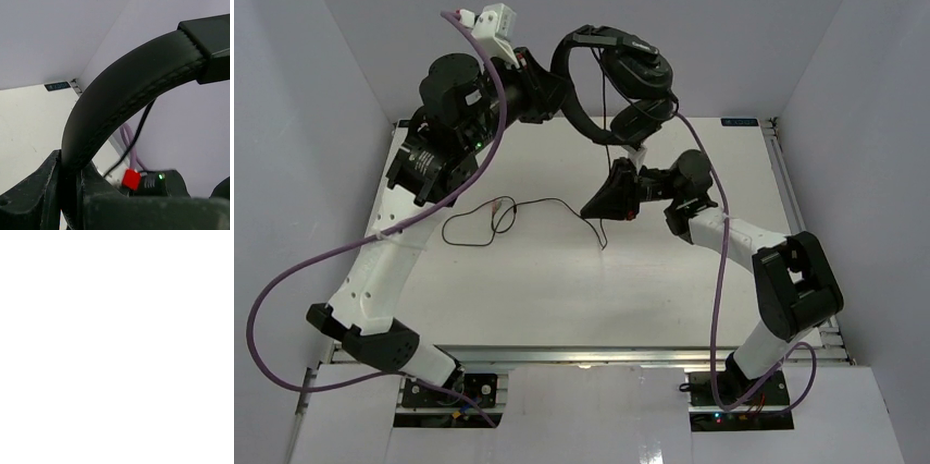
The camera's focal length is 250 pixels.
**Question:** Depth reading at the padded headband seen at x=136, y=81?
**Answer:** approx. 9.3 cm

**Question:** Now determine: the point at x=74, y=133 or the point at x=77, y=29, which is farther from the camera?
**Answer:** the point at x=77, y=29

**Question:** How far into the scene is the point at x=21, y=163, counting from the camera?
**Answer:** approx. 65.6 cm

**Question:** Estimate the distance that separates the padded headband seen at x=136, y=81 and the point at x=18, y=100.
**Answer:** approx. 75.8 cm

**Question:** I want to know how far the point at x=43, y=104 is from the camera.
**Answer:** approx. 82.8 cm

